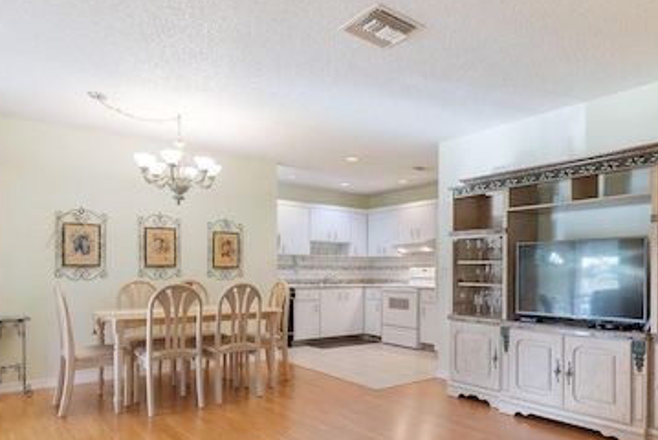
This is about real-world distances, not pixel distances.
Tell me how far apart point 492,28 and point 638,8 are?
773mm

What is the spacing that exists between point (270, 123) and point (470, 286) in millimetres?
2511

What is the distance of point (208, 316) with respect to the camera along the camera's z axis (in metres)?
4.71

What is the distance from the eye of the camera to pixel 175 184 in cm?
440

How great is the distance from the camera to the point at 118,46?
337 cm

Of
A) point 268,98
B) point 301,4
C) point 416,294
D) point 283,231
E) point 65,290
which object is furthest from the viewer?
point 283,231

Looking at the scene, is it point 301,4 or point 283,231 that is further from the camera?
point 283,231

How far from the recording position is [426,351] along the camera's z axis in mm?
6835

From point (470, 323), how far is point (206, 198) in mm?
3492

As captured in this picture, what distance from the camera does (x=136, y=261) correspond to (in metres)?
5.67

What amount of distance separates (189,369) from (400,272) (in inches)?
180

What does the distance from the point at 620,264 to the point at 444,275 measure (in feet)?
7.05

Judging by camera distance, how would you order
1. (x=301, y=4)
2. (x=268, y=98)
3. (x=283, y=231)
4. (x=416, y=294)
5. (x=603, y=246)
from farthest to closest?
(x=283, y=231)
(x=416, y=294)
(x=268, y=98)
(x=603, y=246)
(x=301, y=4)

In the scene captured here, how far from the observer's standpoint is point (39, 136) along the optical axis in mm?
5238

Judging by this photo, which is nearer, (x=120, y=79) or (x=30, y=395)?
(x=120, y=79)

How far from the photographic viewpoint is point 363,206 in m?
9.63

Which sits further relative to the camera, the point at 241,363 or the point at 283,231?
the point at 283,231

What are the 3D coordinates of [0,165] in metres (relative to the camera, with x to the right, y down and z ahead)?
(-3.03, -0.47, 5.05)

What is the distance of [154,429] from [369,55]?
121 inches

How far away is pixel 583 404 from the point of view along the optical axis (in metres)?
3.32

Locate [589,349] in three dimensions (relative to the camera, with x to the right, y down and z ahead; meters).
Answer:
(1.91, 0.95, 3.33)

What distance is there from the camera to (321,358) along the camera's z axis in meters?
6.34

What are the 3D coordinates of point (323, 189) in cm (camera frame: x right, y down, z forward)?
(-5, -52, 913)
